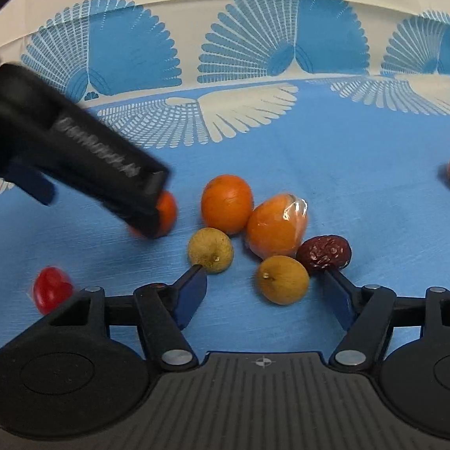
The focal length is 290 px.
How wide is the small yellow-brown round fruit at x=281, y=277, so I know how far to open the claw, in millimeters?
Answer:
27 mm
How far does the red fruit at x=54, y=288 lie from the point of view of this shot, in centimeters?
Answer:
12.9 cm
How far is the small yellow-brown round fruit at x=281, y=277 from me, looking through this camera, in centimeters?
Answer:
14.0 cm
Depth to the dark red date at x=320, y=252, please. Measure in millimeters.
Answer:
156 mm
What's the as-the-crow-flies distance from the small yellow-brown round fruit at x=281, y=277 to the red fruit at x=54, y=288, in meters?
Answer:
0.128 m
